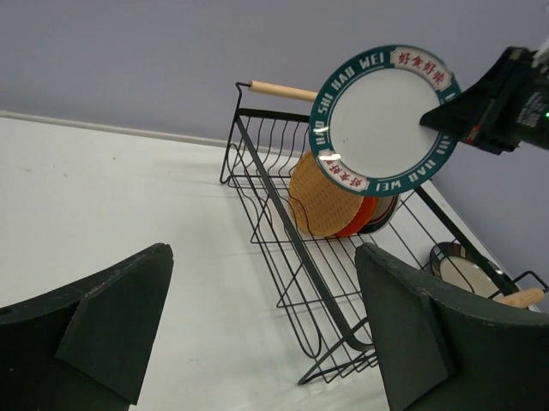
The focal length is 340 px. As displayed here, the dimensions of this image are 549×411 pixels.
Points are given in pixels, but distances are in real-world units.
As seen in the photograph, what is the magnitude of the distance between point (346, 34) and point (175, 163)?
0.427 meters

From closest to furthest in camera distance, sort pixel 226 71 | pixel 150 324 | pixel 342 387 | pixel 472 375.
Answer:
1. pixel 472 375
2. pixel 150 324
3. pixel 342 387
4. pixel 226 71

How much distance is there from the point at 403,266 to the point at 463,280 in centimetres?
68.8

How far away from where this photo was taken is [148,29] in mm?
571

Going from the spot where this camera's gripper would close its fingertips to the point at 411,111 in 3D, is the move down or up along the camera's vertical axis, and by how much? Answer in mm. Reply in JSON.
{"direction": "up", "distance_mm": 141}

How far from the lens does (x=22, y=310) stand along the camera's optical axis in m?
0.075

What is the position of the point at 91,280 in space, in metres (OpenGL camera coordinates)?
(-0.055, -0.021, -0.099)

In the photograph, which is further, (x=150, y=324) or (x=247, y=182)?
(x=247, y=182)

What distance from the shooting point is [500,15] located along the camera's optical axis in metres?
0.724

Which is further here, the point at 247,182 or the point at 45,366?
the point at 247,182

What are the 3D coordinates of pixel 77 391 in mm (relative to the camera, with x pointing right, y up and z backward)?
(-48, -44, -80)

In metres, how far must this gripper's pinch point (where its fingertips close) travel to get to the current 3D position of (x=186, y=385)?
0.310

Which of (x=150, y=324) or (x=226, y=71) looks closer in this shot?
(x=150, y=324)

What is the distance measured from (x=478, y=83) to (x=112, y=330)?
40.0 cm

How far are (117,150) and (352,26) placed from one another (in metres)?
0.511

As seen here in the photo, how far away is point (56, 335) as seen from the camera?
72 mm

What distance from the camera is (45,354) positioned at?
6.9 centimetres

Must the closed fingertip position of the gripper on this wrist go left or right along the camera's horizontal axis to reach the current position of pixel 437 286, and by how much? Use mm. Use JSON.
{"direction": "right", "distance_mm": 50}

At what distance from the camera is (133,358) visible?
0.359 ft

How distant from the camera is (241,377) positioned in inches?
16.12

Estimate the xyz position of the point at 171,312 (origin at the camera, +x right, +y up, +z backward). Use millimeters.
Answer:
(-138, -133, -436)

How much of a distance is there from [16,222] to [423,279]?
1.724ft

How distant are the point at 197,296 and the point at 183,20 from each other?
46.5 cm

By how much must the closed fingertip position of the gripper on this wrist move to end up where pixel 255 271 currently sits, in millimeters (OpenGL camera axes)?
(-29, -81, -381)

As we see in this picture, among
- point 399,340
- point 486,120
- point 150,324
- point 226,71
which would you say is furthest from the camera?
point 226,71

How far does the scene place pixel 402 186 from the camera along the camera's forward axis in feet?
1.385

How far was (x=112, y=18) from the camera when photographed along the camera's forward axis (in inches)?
21.51
